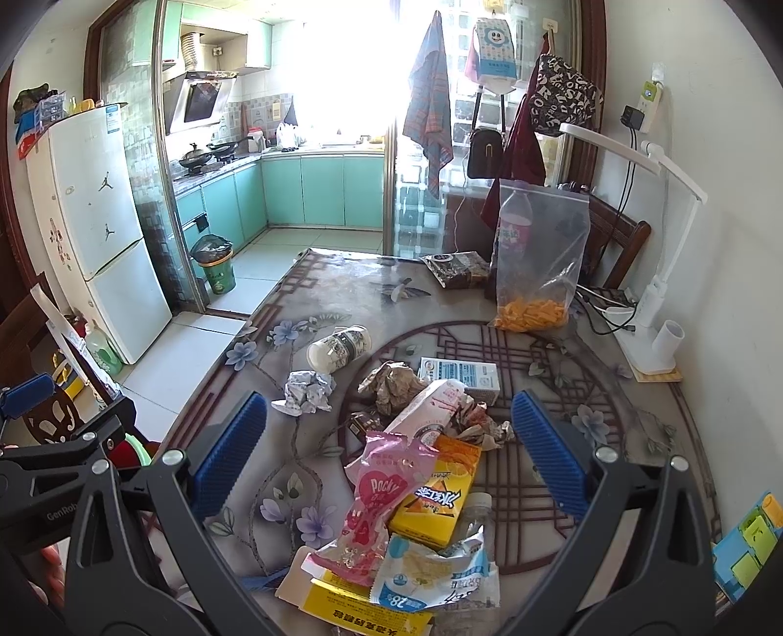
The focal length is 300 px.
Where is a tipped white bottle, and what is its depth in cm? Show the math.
Location: (337, 347)
Edge pixels: (309, 365), (368, 332)
Size in pixels = √((368 - 309)² + (365 - 332)²) = 68 px
Physical size ≈ 10.3 cm
Depth = focal length · physical size / size in pixels = 300 · 10.3 / 68 = 45.4 cm
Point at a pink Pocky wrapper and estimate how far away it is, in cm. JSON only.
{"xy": [379, 494], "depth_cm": 22.9}
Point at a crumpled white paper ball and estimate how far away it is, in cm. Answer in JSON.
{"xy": [306, 391], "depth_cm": 35.8}
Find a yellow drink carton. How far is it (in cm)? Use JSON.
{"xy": [438, 494], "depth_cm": 24.5}
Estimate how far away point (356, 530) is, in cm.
21.3
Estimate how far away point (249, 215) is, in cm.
245.9
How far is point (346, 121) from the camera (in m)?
2.535
